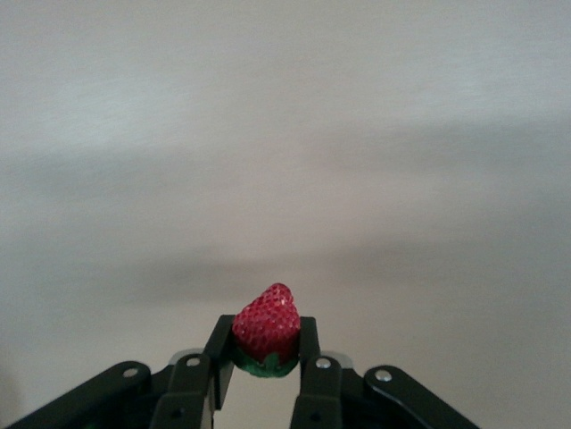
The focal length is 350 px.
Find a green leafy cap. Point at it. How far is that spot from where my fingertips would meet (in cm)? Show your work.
Where the fingertips would meet: at (266, 349), depth ≈ 16.4 cm
Green leafy cap: at (271, 365), depth ≈ 13.7 cm
Forward = object depth - fingertip depth = 13.7 - 16.4 = -2.7 cm
Right of the fingertips ≈ 0.4 cm
Down from the fingertips ≈ -0.4 cm
Straight-line distance = sqrt(forward^2 + right^2 + down^2) = sqrt((-2.7)^2 + 0.4^2 + (-0.4)^2) = 2.8 cm
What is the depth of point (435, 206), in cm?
24.7
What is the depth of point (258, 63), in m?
0.23
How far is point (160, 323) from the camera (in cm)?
27.9
